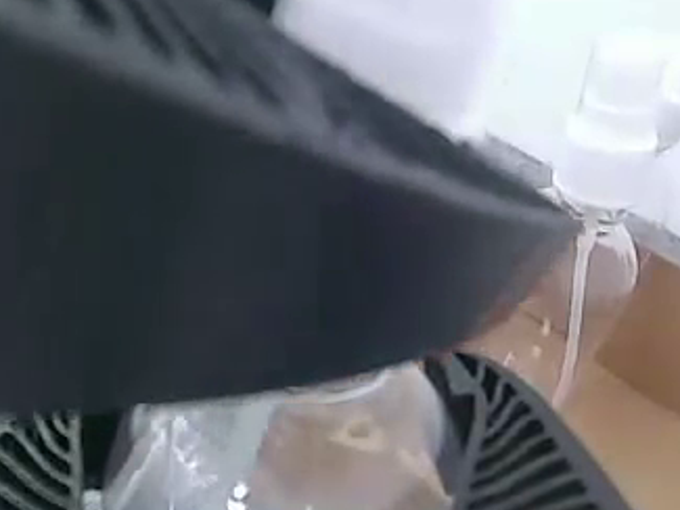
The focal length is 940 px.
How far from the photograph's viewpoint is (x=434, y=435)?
0.111 meters

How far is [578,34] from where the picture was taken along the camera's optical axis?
46.2 centimetres

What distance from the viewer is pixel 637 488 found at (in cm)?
33.0

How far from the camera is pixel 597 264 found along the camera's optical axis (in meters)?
0.253

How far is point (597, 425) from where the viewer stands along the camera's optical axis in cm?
34.7

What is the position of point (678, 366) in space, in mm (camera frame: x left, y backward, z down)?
(-122, -351, 40)

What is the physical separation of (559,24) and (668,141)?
7.97 inches

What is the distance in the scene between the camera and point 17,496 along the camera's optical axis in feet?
0.304

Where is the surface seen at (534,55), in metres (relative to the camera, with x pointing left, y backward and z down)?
(-0.099, -0.478, -0.102)

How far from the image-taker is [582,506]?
0.094m

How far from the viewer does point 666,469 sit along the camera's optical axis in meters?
0.342

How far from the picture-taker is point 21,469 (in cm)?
9.6

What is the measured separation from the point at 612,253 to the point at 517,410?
0.521ft

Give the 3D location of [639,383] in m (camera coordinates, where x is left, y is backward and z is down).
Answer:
(-0.111, -0.362, 0.047)
